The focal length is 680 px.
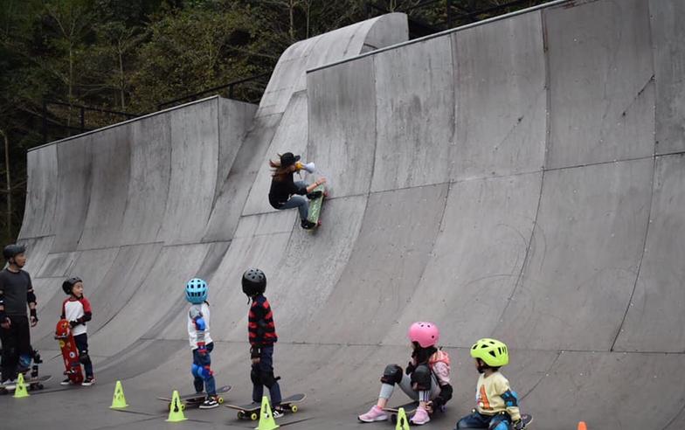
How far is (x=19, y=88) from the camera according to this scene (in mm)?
36312

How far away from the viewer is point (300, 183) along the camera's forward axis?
10891mm

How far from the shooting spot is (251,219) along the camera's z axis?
12.9m

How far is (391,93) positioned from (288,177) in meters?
2.13

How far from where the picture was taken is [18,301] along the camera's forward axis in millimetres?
10094

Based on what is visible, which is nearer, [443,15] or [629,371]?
[629,371]

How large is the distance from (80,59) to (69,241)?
20215mm

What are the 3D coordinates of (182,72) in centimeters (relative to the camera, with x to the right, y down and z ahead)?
(-696, -620, 2939)

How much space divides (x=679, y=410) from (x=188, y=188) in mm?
11473

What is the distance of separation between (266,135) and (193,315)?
7.23m

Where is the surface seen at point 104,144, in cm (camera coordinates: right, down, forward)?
(-620, -183, 1761)

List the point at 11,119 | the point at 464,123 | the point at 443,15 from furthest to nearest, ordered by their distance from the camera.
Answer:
the point at 11,119
the point at 443,15
the point at 464,123

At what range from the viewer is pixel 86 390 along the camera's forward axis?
988 centimetres

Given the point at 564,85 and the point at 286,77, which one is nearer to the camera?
the point at 564,85

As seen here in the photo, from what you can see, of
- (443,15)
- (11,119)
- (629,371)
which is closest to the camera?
(629,371)

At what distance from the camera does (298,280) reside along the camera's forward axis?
10.8 m

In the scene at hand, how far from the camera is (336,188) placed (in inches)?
440

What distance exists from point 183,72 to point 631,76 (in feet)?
79.8

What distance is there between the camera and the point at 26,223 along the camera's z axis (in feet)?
66.4

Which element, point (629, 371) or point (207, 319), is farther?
point (207, 319)

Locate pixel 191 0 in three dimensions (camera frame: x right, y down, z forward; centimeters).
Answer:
(-772, -1099, 3466)

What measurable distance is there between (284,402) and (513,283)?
9.90ft

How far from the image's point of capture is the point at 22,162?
1486 inches
